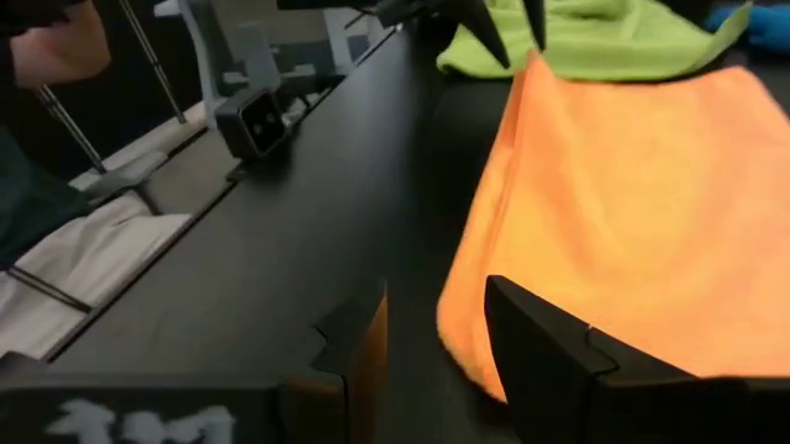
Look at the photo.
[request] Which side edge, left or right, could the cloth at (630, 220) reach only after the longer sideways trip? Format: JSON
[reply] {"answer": "left"}
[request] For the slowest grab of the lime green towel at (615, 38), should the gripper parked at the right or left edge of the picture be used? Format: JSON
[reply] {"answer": "left"}
